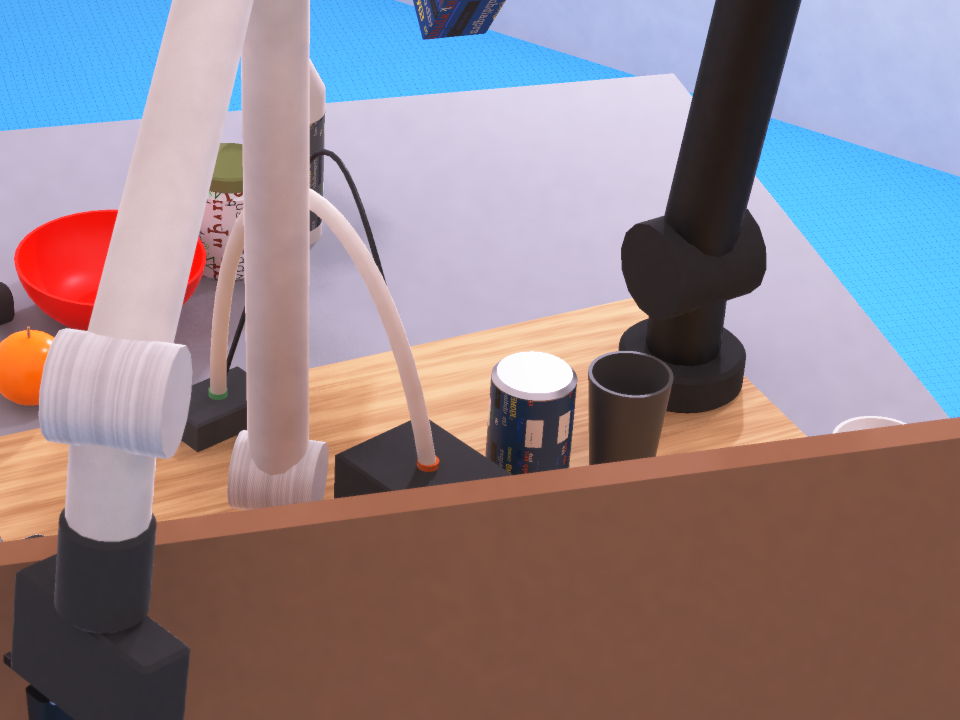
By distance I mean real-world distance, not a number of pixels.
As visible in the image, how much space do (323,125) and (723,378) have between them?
44.2cm

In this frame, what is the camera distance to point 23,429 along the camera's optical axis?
79.06 inches

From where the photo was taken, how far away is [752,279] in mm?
2051

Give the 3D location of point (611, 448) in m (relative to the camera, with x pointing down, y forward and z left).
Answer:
(0.069, 1.927, -0.102)

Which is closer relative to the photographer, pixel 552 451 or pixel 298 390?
pixel 298 390

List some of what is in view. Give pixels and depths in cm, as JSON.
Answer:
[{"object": "cup", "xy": [626, 405], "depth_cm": 189.8}]

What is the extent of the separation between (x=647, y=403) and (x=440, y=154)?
61.7 centimetres

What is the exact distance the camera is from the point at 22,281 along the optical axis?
6.892 ft

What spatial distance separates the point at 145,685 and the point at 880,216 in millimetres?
3150

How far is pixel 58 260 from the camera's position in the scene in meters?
2.184

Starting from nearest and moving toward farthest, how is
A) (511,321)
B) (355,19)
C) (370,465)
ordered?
(370,465), (511,321), (355,19)

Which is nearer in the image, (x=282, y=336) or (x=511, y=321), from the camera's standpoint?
(x=282, y=336)

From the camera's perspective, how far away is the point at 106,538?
1169 mm

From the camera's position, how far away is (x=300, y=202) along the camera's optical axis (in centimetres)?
153.5

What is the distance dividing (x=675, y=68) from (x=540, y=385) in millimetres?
2737

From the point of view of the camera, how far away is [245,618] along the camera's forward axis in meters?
1.354

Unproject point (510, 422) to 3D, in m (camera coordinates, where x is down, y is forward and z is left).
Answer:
(0.047, 1.887, -0.023)

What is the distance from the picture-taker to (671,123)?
252.9 centimetres
